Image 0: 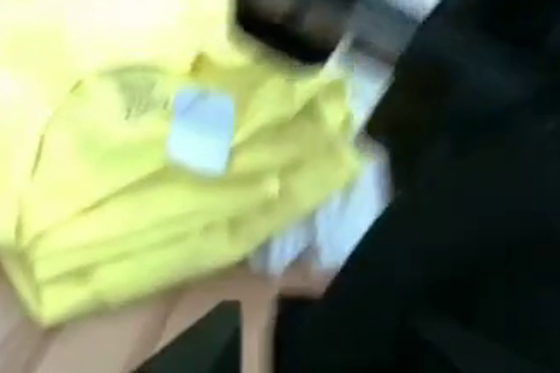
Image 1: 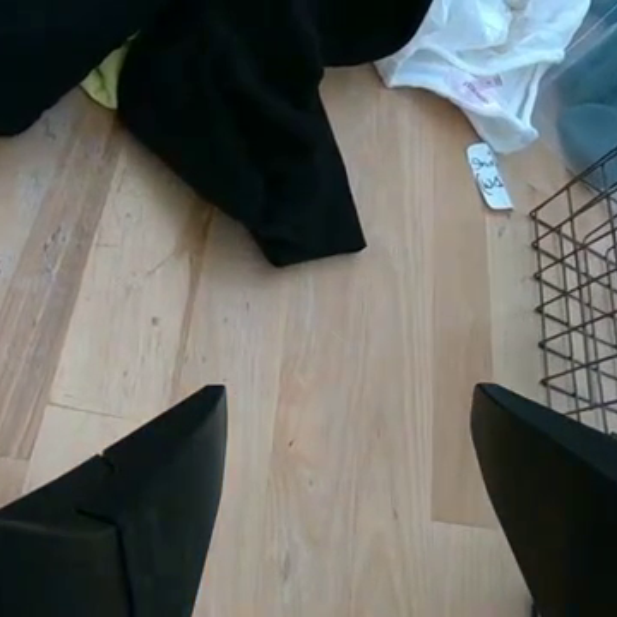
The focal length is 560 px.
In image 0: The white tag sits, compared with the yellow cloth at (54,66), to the right in the photo.
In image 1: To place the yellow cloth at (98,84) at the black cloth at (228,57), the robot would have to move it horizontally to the right in the image.
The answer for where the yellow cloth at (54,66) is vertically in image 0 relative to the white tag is up.
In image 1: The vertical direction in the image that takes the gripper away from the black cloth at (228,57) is down.
